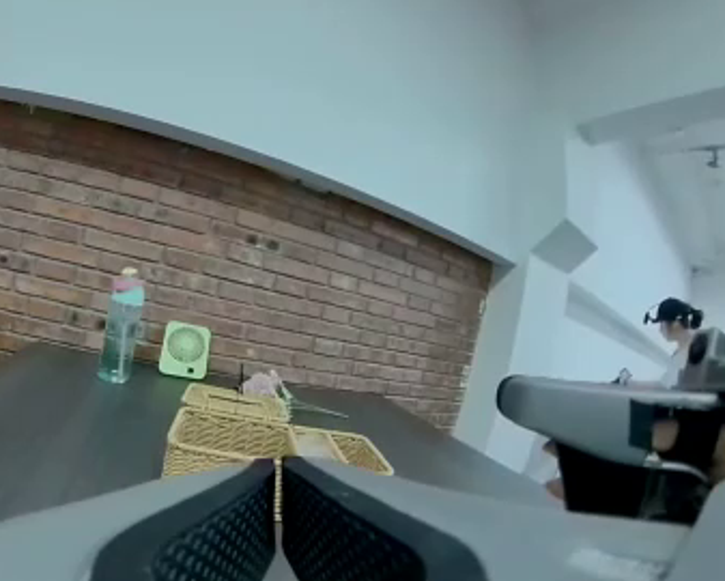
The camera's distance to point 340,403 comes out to 1020 mm.
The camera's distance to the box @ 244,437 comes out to 464 mm.
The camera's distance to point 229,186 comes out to 940 mm.
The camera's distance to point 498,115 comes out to 1430 mm.
